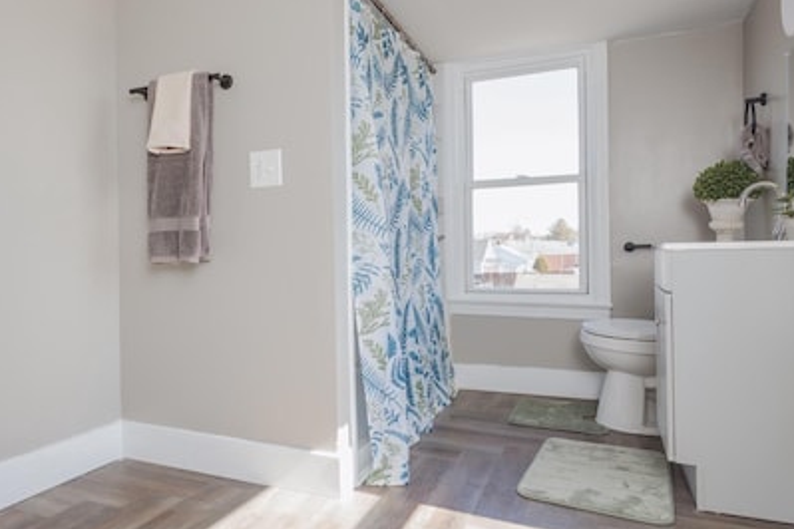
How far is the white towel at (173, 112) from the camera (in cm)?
227.3
